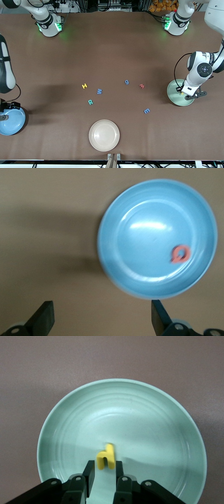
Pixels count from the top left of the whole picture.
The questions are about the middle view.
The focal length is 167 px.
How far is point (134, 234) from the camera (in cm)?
29.0
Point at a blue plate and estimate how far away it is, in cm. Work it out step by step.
Position in the image: (125, 223)
Endpoints: (114, 200), (200, 278)
Size in the image = sqrt((200 - 114)**2 + (278 - 200)**2) = 116 px
Actual size ~ 19.6 cm
Distance from the camera = focal length * actual size / size in the image = 167 * 19.6 / 116 = 28.2 cm
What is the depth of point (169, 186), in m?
0.270
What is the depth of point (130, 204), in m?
0.278
